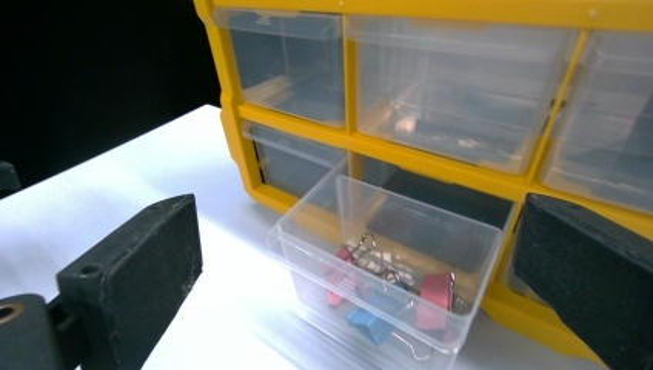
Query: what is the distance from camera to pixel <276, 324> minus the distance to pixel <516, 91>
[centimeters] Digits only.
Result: 9.2
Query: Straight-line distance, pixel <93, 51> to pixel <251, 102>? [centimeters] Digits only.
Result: 76.1
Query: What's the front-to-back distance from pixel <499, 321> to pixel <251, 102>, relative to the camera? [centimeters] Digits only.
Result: 5.7
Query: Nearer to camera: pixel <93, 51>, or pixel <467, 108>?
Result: pixel <467, 108>
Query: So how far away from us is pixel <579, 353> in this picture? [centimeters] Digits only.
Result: 21.8
